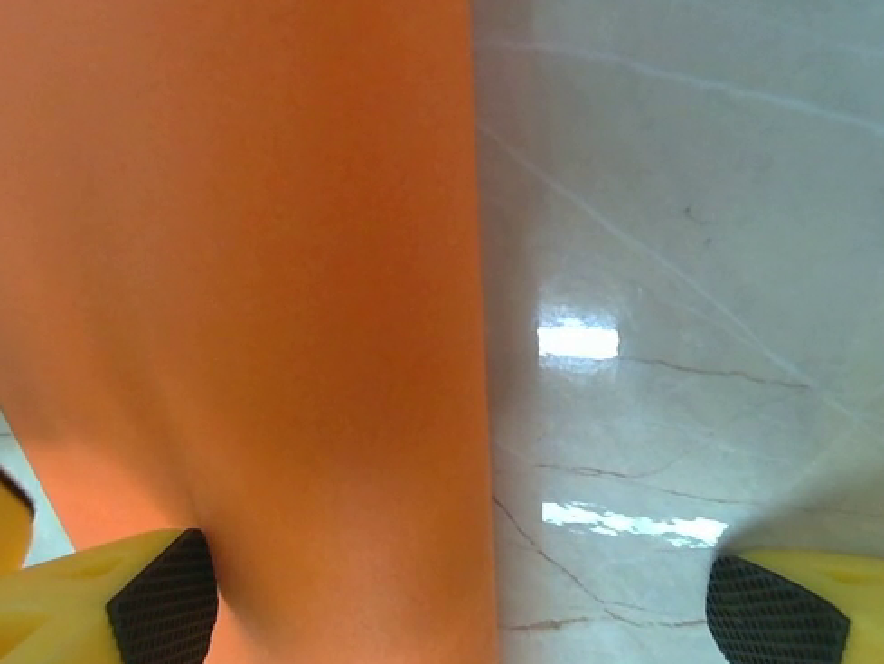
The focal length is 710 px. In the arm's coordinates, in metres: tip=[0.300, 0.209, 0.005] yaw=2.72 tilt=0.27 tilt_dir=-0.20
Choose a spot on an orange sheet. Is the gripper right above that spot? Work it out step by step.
Orange sheet: at (203, 223)
Where the gripper would land: (476, 563)
Error right in the image: about -0.029 m
Error up in the image: about 0.046 m
Image right, in the arm's axes = (cos(yaw), sin(yaw)) = (cos(2.72), sin(2.72)) = (-0.912, 0.409)
Image up, in the arm's axes = (-sin(yaw), cos(yaw)) = (-0.409, -0.912)
Move = error right * image right + error up * image up = -0.029 * (-0.912, 0.409) + 0.046 * (-0.409, -0.912) = (0.008, -0.054) m
New position = tip + move = (0.300, 0.209) + (0.008, -0.054) = (0.308, 0.155) m
Distance to move = sqrt(0.008^2 + (-0.054)^2) = 0.055 m
Lined up (within 0.02 m)? 0.055 >= 0.02, so no
